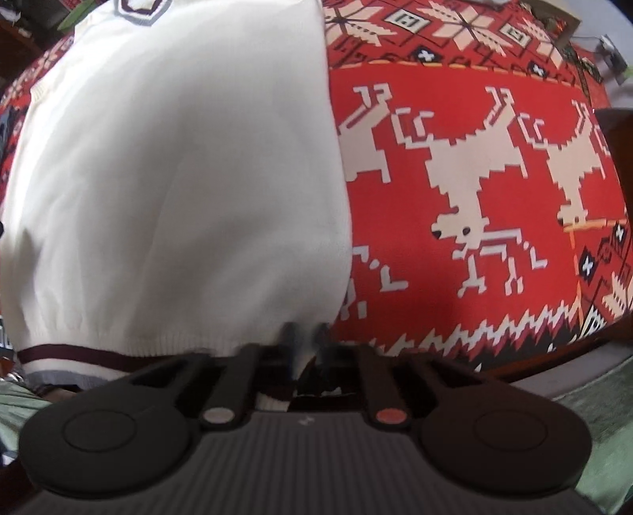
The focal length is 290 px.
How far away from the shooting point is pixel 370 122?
186mm

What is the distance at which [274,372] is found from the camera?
0.292 ft

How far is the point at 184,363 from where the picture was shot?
7.6 cm

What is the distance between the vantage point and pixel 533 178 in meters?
0.167

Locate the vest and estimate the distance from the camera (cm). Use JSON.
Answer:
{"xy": [178, 178], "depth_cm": 19.1}

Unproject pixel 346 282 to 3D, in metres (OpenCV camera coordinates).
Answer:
(0.023, 0.014, 0.171)

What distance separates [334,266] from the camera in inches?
6.76

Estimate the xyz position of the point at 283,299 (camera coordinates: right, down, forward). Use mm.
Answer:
(-14, 24, 172)

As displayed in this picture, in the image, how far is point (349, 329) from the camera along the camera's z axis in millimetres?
172

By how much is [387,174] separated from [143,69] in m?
0.259

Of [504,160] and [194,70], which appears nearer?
[504,160]

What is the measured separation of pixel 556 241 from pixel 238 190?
0.772ft

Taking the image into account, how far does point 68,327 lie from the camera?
7.47 inches

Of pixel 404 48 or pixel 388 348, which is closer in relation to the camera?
pixel 388 348

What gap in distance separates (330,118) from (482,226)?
0.125m

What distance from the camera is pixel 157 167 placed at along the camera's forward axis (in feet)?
0.638

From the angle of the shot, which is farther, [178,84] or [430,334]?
[178,84]

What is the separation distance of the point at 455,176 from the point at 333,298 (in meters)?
0.116
